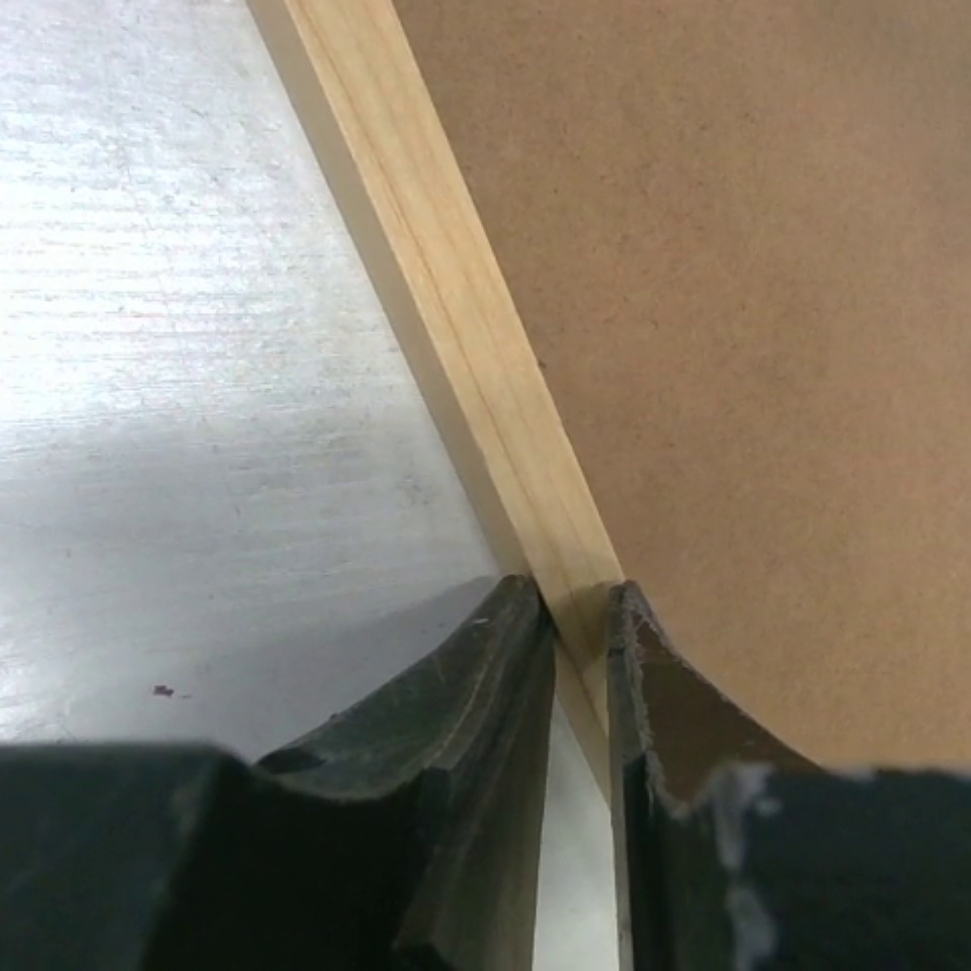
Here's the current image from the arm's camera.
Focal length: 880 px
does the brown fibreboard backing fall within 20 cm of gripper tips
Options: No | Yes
Yes
